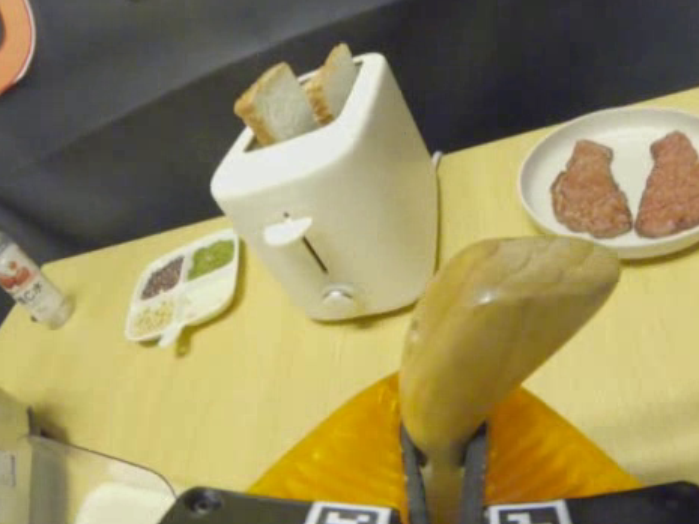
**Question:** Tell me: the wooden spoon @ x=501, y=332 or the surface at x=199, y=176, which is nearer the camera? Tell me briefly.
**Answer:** Pretty sure it's the wooden spoon @ x=501, y=332.

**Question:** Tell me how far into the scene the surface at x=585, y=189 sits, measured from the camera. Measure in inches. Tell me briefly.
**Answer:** About 14.3 inches.

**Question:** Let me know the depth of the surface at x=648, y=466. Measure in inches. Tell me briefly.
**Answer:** Looks like 8.1 inches.

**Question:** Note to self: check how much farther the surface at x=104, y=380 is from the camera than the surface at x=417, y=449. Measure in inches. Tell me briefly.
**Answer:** It's 15.0 inches farther away.

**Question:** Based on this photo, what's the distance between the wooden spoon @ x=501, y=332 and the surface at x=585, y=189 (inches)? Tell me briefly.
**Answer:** Best guess: 13.4 inches.

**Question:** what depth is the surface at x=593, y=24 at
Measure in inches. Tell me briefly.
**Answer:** About 19.0 inches.

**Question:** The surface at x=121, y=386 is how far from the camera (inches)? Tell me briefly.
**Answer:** About 18.3 inches from the camera.

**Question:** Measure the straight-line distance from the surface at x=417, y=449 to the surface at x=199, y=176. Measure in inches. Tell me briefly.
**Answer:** ~27.3 inches

